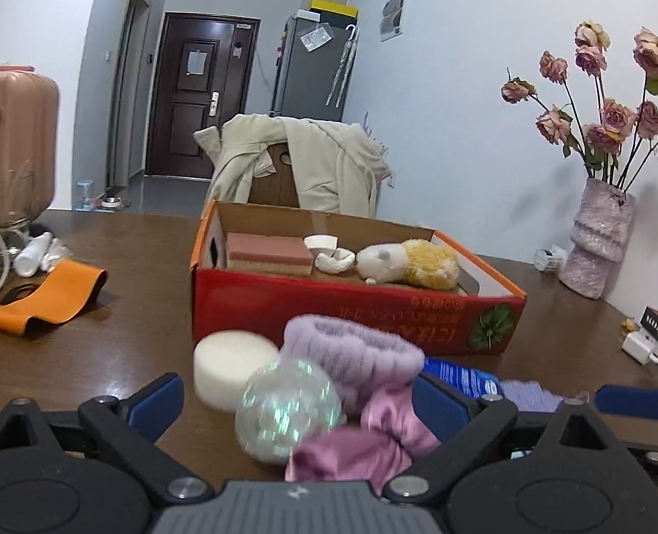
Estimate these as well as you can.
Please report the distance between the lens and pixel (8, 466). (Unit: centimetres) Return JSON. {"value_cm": 4.5}
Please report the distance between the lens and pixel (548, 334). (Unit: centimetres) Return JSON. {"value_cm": 46.0}
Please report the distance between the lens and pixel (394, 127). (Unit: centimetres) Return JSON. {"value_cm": 196.8}
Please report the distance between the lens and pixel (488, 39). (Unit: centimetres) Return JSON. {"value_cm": 113.7}
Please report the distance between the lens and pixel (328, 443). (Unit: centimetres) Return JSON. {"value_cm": 17.4}
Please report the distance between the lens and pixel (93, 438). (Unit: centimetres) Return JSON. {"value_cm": 7.2}
